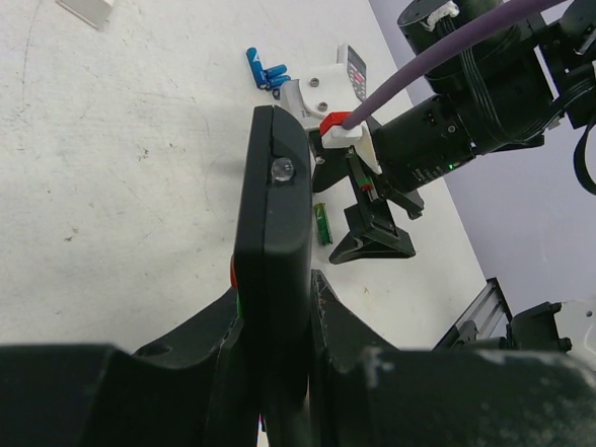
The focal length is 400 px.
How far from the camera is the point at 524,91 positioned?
0.245 meters

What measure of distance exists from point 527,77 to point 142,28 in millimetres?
280

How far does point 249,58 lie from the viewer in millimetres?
408

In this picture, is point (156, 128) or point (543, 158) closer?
point (156, 128)

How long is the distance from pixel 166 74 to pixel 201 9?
0.351 feet

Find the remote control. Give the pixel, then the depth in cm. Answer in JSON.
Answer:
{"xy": [275, 215], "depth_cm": 7.6}

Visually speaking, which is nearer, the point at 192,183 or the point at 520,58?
the point at 520,58

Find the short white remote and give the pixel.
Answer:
(351, 71)

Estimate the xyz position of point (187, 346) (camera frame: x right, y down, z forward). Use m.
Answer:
(-0.021, 0.024, 0.076)

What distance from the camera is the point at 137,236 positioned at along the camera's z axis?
9.86 inches

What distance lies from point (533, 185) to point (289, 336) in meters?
0.759

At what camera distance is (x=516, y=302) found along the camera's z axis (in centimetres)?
75.5

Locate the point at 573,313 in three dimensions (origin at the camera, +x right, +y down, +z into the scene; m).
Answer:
(0.300, 0.098, 0.427)

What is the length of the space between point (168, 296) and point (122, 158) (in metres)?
0.095

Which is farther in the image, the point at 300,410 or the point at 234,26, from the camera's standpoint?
the point at 234,26

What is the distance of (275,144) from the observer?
0.293 feet

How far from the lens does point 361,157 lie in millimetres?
286

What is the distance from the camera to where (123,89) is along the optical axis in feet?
0.922

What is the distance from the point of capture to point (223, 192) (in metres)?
0.320
